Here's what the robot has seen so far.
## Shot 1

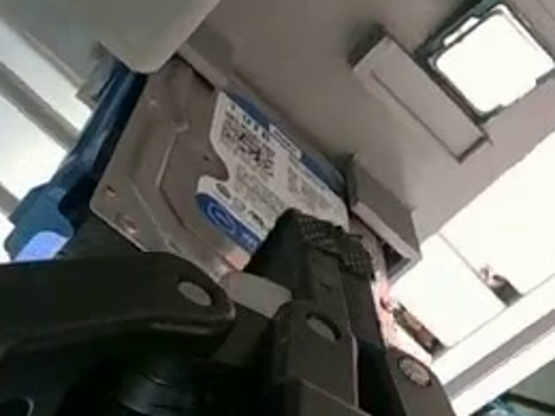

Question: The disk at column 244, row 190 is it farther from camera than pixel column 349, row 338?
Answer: yes

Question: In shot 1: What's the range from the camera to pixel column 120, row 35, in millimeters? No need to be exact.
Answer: 167 mm

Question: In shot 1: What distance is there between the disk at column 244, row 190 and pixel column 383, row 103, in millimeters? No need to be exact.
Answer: 95 mm

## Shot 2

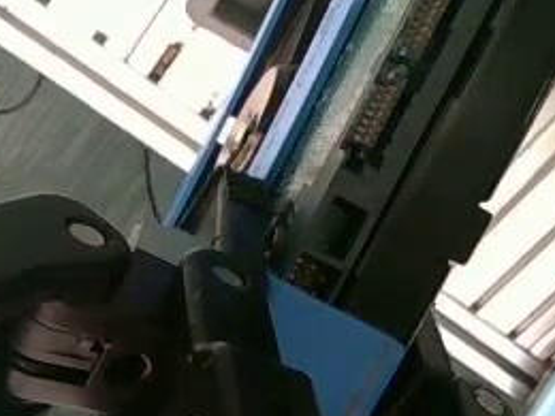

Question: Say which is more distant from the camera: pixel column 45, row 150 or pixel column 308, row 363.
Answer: pixel column 45, row 150

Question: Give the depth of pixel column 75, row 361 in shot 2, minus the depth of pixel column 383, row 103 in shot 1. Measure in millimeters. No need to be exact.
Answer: -206 mm

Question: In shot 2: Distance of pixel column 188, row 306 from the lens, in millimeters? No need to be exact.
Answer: 105 mm

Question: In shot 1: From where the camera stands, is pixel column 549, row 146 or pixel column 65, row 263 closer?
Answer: pixel column 65, row 263

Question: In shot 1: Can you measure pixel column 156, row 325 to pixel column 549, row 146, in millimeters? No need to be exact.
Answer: 264 mm

